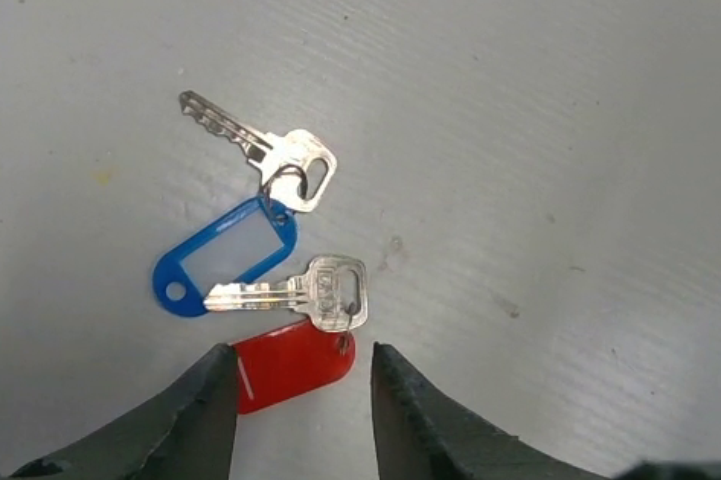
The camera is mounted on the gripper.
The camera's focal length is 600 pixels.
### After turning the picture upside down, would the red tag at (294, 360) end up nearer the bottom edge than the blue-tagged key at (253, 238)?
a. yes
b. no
b

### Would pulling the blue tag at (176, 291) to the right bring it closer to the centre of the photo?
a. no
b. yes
b

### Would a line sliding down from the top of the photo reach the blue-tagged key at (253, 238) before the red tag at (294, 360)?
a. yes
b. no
a

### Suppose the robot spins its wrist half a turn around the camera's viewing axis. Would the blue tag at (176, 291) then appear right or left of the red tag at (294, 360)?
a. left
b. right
b

